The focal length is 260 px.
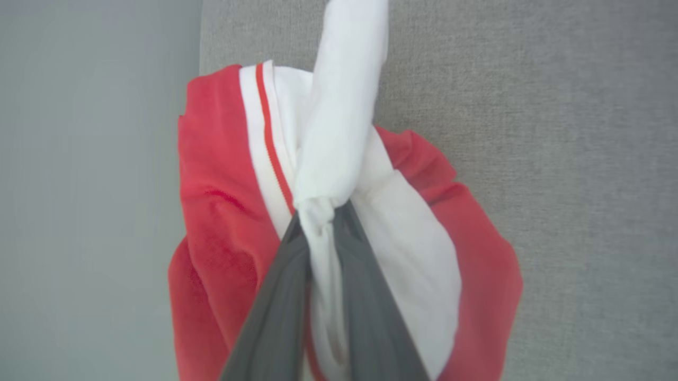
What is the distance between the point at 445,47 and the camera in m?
0.16

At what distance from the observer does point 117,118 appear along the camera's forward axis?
1.012ft

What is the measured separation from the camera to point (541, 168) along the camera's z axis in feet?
0.48

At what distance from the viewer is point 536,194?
0.15 metres

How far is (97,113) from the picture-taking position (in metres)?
0.29

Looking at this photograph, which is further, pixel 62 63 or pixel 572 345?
pixel 62 63

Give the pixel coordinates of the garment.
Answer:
(223, 223)

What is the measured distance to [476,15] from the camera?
0.15m

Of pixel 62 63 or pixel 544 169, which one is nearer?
pixel 544 169

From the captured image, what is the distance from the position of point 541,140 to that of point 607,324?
0.375 feet

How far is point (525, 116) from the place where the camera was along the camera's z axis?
14.7cm

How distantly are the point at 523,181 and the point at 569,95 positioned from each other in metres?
0.05

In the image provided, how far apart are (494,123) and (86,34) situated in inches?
16.23

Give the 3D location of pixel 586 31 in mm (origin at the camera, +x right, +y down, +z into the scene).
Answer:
(141, -86, 138)

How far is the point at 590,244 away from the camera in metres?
0.14

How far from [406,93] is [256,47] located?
12.5 centimetres

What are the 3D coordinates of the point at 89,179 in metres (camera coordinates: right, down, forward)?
(-0.284, -0.003, 0.284)
